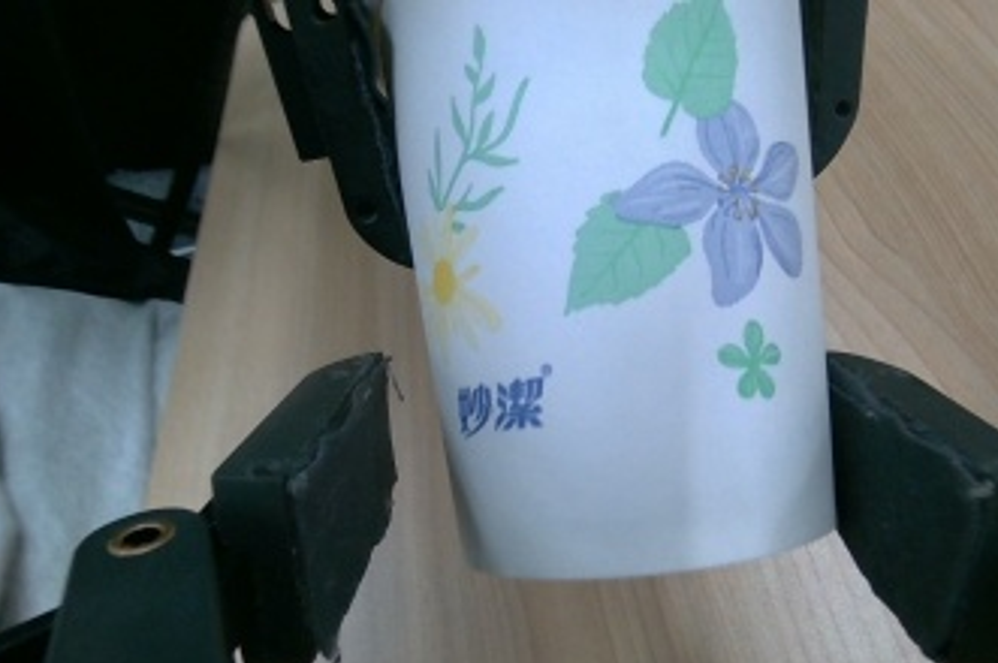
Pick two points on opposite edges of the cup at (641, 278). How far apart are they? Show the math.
Physical size ≈ 4.8 cm
Opposite edges: (421, 295), (814, 265)
Apparent size = √((814 − 421)² + (295 − 265)²) = 394 px
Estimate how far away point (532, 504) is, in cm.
8.0
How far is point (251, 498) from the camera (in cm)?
6.5
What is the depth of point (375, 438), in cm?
9.0
